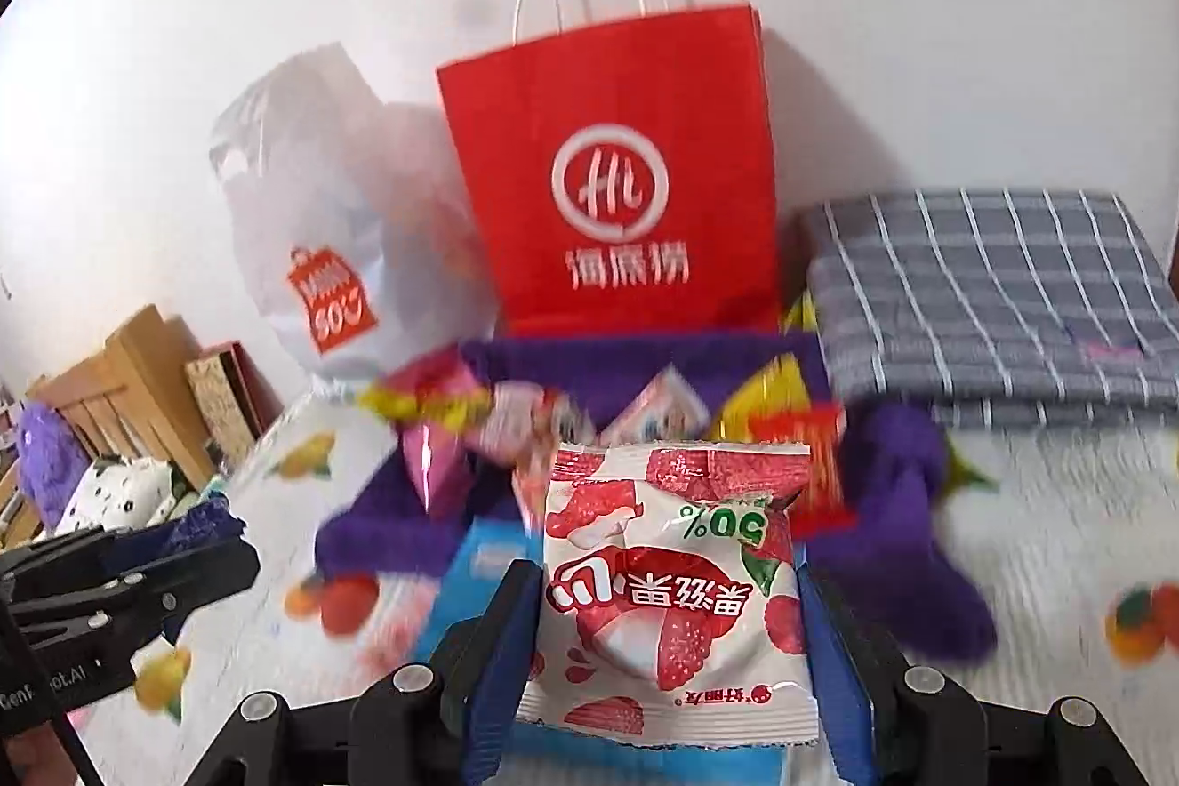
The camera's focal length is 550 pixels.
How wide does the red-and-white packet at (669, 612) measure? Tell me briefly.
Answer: I'd estimate 2.0 inches.
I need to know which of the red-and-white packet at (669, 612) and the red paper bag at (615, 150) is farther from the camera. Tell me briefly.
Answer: I think the red paper bag.
